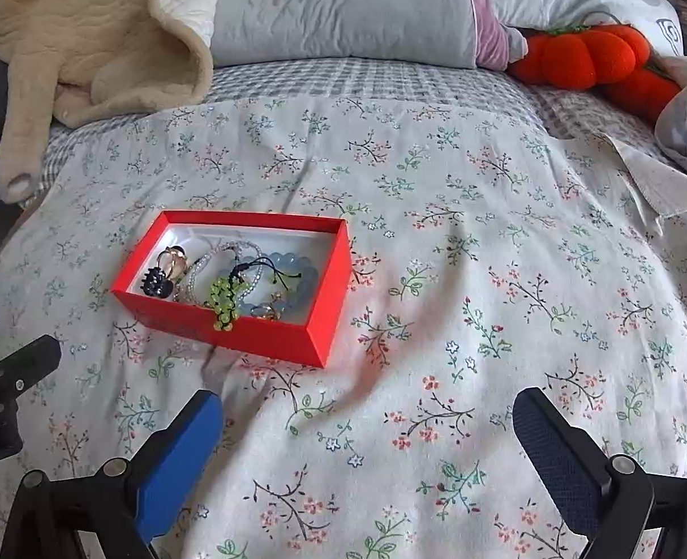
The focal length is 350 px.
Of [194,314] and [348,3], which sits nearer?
[194,314]

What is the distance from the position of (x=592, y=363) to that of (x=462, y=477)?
0.14 m

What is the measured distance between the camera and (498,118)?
421mm

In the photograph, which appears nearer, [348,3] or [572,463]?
[572,463]

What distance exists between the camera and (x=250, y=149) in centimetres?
44.1

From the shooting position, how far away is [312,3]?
1.787 ft

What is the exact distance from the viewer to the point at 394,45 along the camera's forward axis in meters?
0.58

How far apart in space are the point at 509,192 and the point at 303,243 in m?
0.26

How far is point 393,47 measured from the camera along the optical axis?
1.929 feet

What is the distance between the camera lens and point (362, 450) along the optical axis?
0.661 feet

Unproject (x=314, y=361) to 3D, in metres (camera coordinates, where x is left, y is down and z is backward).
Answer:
(0.020, 0.056, -0.236)

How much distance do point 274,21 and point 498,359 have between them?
29.07 inches

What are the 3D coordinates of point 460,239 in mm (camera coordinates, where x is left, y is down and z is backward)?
(-105, -36, -301)

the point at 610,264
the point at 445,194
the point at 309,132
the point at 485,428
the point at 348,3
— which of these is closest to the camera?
the point at 485,428

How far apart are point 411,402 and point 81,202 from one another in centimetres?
55.2

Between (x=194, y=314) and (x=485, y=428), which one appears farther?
(x=194, y=314)

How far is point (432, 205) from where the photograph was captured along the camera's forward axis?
34.4cm

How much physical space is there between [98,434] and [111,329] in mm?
100

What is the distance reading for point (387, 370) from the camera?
0.742 ft

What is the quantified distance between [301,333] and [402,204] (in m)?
0.20

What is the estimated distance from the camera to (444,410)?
214mm

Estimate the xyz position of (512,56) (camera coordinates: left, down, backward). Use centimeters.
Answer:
(-34.7, -48.0, -56.5)

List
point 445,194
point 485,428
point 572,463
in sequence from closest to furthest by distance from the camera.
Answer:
point 572,463 → point 485,428 → point 445,194
